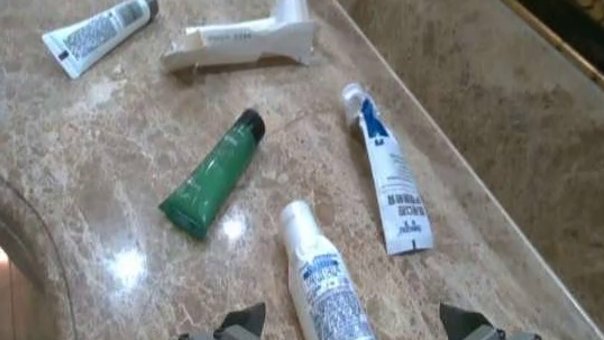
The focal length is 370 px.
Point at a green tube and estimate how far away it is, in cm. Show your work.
Position in the image: (210, 172)
Edge pixels: (178, 226), (264, 130)
Size in pixels = √((264 − 178)² + (226 − 130)²) = 129 px
Real size ≈ 9.7 cm
Distance = focal length × real size / size in pixels = 370 × 9.7 / 129 = 27.8 cm
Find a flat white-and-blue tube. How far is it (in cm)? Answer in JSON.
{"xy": [387, 172], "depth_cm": 32.7}
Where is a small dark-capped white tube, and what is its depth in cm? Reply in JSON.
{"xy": [99, 30], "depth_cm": 33.6}
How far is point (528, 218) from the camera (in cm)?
35.7
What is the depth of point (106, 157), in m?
0.28
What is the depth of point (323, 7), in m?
0.53
